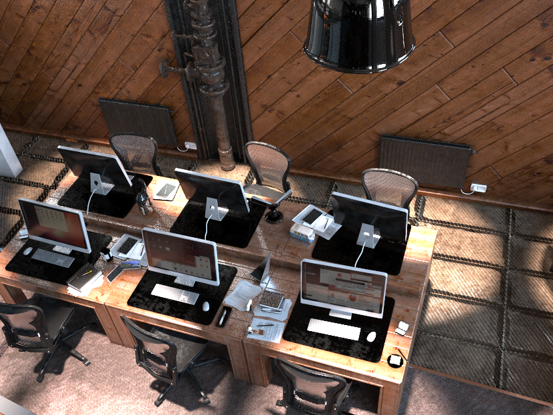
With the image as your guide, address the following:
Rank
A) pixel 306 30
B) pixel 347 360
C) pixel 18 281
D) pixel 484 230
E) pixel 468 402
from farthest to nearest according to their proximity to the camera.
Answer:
pixel 484 230, pixel 306 30, pixel 18 281, pixel 468 402, pixel 347 360

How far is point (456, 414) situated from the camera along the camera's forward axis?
5157 millimetres

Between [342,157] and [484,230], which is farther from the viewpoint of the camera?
[342,157]

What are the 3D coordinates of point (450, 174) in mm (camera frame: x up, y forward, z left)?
(376, 6815, -2015)

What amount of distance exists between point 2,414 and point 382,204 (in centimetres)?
342

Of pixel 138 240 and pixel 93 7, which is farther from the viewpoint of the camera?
pixel 93 7

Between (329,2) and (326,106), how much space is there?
4657mm

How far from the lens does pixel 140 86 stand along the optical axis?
748 cm

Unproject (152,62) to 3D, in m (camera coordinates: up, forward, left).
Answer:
(1.74, 7.15, 1.48)

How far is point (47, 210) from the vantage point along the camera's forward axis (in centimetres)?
562

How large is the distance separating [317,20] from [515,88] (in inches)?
171

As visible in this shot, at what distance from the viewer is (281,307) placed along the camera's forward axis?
516cm

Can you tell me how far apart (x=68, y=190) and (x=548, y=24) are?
5139 mm

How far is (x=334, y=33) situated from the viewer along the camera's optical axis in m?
2.22

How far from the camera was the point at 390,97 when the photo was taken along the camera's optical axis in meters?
6.46

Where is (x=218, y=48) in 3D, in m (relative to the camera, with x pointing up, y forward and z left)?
(1.86, 7.00, 0.67)

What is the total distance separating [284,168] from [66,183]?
246 centimetres

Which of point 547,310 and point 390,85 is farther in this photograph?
point 390,85

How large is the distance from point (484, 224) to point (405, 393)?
2416mm

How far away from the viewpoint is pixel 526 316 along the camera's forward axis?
19.1ft

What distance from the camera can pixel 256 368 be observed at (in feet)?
17.3

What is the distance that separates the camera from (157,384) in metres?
5.60

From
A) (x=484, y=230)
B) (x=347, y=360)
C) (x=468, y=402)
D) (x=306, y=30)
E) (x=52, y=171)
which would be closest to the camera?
(x=347, y=360)
